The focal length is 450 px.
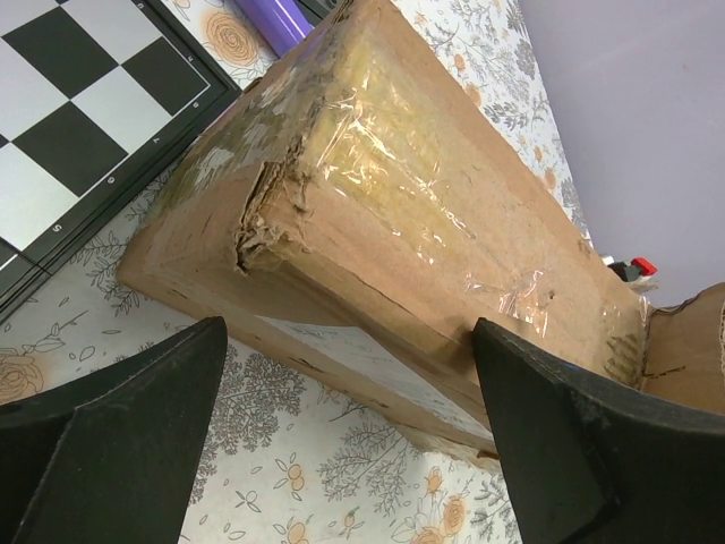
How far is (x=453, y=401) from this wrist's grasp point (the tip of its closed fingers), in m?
0.057

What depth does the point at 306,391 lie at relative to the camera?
0.299 metres

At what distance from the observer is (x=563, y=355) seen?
0.183 meters

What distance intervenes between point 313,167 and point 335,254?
0.87 inches

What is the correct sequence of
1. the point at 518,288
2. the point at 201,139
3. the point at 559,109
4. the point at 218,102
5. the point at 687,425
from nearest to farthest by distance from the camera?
the point at 687,425 → the point at 518,288 → the point at 201,139 → the point at 218,102 → the point at 559,109

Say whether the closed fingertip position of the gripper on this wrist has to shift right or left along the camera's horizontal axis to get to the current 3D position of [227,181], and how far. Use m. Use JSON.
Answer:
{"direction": "left", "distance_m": 0.038}

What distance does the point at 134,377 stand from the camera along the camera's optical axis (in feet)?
0.302

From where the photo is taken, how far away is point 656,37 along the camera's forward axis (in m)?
0.575

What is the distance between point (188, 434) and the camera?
117 millimetres

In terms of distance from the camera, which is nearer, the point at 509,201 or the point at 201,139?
the point at 509,201

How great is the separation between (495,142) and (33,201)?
20.4cm

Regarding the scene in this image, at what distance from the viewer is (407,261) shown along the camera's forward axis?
0.419 ft

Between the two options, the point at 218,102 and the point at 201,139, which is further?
the point at 218,102

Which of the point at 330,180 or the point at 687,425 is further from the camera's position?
the point at 330,180

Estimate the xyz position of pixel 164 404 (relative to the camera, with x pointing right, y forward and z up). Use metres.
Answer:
(-0.044, 0.102, -0.030)

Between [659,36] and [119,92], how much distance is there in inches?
25.94

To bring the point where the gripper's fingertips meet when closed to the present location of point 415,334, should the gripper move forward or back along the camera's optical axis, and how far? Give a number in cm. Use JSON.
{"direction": "back", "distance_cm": 2.0}

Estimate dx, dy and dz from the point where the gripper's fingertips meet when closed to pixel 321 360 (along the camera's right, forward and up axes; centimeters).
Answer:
(-1.5, 7.0, -2.4)

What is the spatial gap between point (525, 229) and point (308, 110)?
4.07 inches

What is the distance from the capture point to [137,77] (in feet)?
0.787

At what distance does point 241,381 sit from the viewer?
0.271 metres

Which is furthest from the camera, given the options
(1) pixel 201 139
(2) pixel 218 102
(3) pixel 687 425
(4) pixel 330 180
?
(2) pixel 218 102

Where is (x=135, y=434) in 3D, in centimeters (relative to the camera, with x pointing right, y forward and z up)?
(-4.4, 8.9, -3.2)

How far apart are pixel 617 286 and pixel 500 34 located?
1.557 feet

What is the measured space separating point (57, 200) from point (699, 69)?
710 mm

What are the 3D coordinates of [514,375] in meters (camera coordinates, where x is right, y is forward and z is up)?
(0.041, 0.112, -0.025)

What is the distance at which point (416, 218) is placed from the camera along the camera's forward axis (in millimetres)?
133
